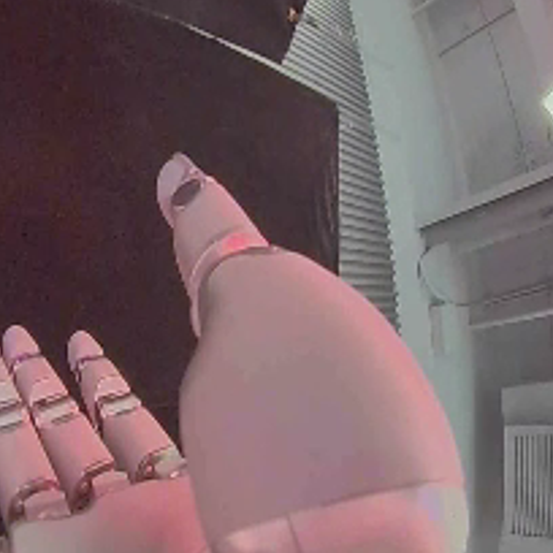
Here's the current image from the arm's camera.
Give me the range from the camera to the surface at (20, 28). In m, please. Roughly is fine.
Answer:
0.57
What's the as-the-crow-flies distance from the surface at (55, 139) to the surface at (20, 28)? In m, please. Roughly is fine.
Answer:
0.23
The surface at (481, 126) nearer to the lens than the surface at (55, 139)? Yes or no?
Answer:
no
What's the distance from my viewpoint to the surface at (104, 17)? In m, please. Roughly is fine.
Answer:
0.69
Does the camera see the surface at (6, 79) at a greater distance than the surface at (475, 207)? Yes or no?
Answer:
no
